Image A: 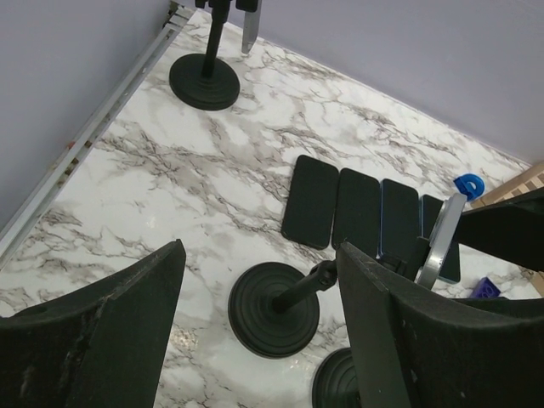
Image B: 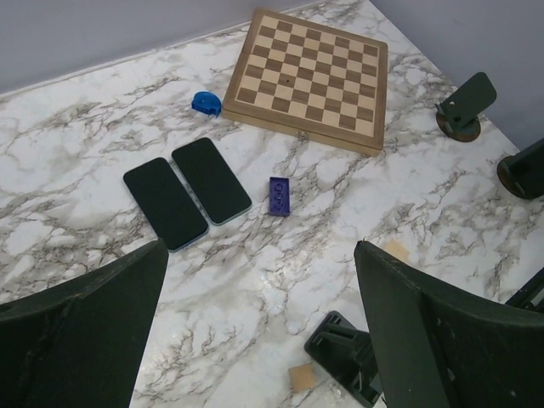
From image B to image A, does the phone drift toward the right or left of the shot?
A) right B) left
A
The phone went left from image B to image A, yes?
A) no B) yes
A
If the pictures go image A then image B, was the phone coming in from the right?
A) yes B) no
A
